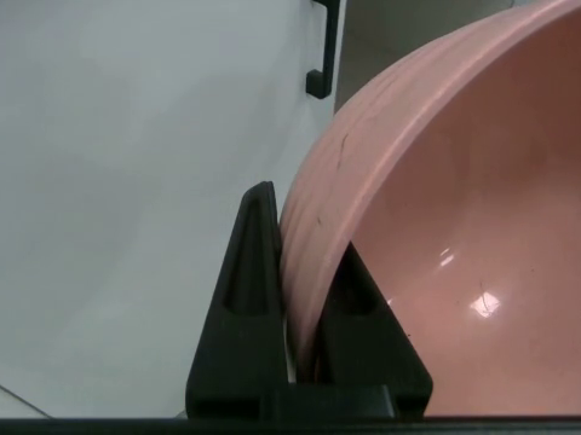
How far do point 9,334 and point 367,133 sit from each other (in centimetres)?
33.9

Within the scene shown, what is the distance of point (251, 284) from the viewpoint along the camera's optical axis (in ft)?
0.275

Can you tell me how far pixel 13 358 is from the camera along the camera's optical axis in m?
0.310

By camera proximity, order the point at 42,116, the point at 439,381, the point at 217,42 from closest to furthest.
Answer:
the point at 439,381
the point at 42,116
the point at 217,42

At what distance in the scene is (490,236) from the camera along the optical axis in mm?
157

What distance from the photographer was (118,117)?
0.261m

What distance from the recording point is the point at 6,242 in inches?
9.98

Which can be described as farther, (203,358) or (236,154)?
(236,154)

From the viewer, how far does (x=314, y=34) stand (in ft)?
1.132

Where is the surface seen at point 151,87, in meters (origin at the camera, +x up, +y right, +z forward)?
(0.090, -0.096, 0.266)

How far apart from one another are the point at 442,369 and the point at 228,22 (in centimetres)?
25.6

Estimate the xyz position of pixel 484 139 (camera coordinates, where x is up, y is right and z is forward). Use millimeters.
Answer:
(26, 65, 139)

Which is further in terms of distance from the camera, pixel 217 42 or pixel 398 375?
pixel 217 42

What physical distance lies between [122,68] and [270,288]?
0.733 feet

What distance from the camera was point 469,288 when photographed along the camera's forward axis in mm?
159

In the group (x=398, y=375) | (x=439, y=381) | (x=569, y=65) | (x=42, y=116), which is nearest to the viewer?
(x=398, y=375)

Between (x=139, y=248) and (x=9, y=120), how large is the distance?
15.3 centimetres

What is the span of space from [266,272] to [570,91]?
10.9 centimetres

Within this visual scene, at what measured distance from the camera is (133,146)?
0.281 meters

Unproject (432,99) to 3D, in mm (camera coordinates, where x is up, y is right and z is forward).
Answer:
(21, 25, 72)

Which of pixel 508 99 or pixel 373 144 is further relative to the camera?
pixel 508 99

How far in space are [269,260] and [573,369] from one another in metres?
0.135

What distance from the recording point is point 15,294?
0.279m
